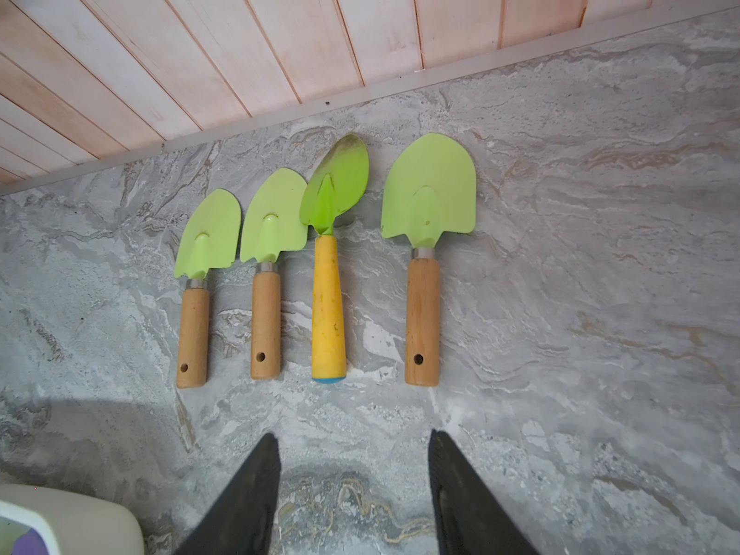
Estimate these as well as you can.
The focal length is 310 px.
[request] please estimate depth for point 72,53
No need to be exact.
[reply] 307 millimetres
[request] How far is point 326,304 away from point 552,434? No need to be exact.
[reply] 161 millimetres
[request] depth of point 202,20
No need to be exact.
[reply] 279 millimetres
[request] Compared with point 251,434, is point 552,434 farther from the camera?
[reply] No
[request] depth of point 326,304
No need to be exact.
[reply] 226 millimetres
